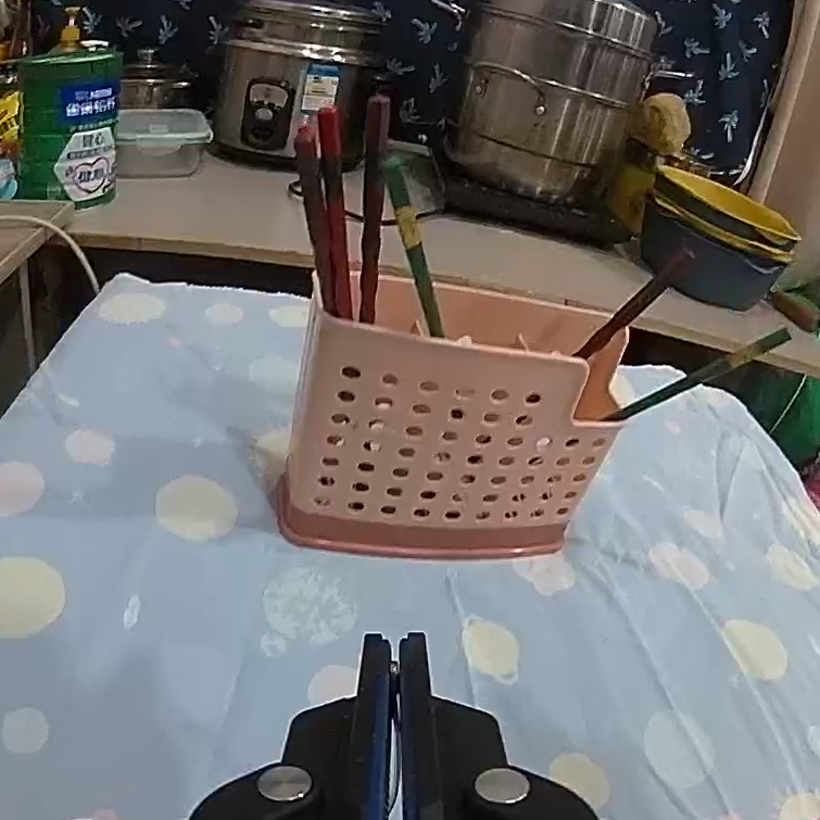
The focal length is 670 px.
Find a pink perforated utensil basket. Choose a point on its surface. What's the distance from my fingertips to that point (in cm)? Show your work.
Where the fingertips would meet: pixel (393, 652), depth ≈ 13.1 cm
Pink perforated utensil basket: pixel (426, 446), depth ≈ 34.7 cm
Ahead = object depth - fingertip depth = 34.7 - 13.1 = 21.6 cm
Right of the fingertips ≈ 1.7 cm
Down from the fingertips ≈ -5.1 cm
Distance = sqrt(ahead^2 + right^2 + down^2) = sqrt(21.6^2 + 1.7^2 + (-5.1)^2) = 22.3 cm
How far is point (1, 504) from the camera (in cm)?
34.7
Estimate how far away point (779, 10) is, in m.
0.888
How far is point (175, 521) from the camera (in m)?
0.369
